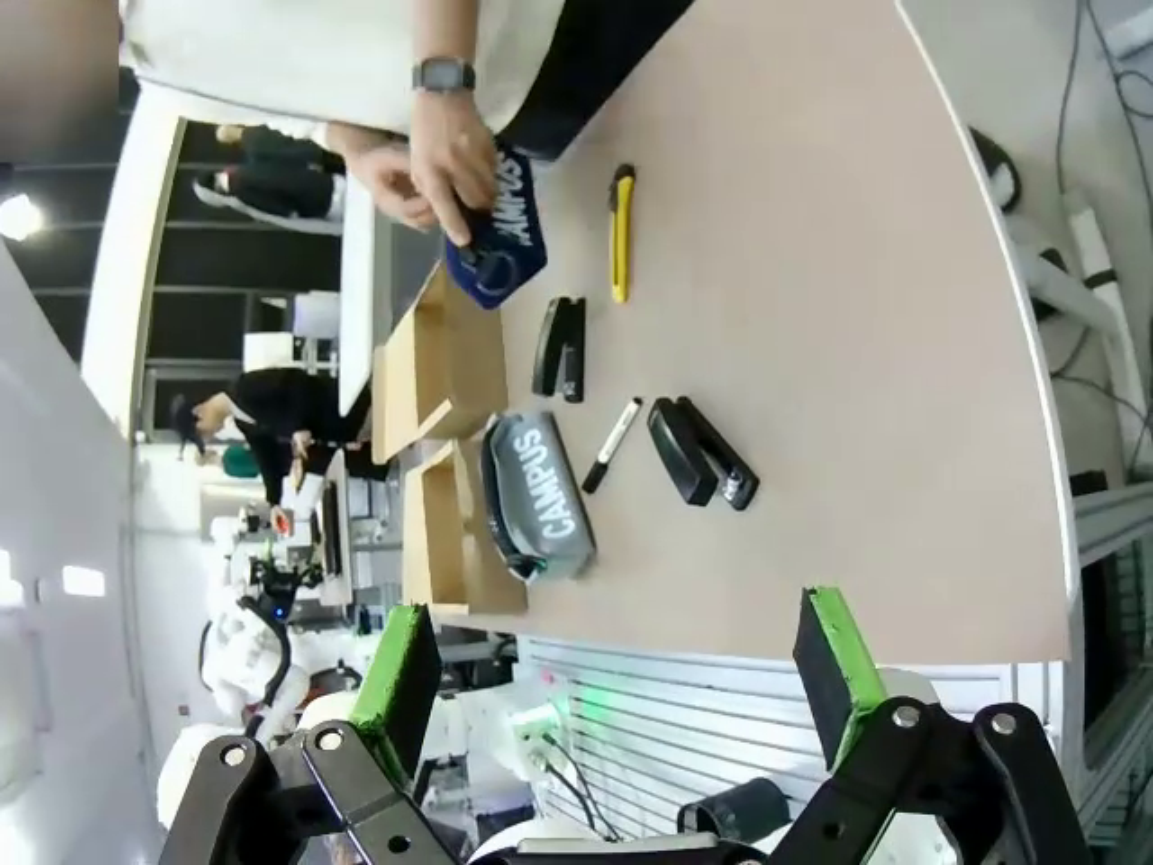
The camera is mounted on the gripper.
At full length, the stapler @ column 687, row 440 measures close to 11 cm.
The nearer to the camera, of the pen @ column 618, row 427 and the watch, is the watch.
The z-distance from the camera to the stapler @ column 687, row 440 is 51 cm.
